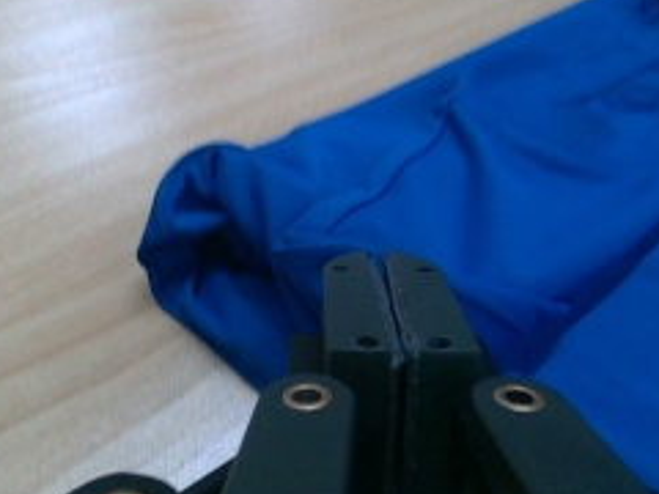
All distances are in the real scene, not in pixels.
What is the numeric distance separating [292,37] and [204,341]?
0.451ft

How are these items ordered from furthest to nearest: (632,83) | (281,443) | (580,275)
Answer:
(632,83)
(580,275)
(281,443)

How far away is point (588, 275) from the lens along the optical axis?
6.04 inches

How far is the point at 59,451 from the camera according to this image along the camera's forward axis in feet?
0.40

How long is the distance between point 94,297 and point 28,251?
0.082ft

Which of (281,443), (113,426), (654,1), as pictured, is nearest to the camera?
(281,443)

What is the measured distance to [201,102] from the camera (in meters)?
0.20

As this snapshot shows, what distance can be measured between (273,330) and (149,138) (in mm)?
89

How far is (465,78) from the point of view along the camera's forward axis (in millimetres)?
206

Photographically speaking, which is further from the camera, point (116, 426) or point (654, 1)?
point (654, 1)

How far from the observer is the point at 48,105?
0.20m

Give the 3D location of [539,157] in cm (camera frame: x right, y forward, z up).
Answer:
(6.6, 18.8, 2.8)

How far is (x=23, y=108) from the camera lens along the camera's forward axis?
19.3 cm

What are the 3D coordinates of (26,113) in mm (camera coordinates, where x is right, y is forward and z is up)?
(-97, 191, 43)

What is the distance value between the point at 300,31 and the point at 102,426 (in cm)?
16.3

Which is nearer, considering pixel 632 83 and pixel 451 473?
pixel 451 473

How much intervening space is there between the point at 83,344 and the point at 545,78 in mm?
175

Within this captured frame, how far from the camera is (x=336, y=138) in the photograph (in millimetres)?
185

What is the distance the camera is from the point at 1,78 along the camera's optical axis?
7.97 inches

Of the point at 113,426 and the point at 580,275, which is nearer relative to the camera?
the point at 113,426

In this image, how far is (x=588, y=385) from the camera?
0.13 metres

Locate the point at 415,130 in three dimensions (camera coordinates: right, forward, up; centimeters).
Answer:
(2.8, 19.2, 3.7)

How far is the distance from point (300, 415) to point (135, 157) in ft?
0.44
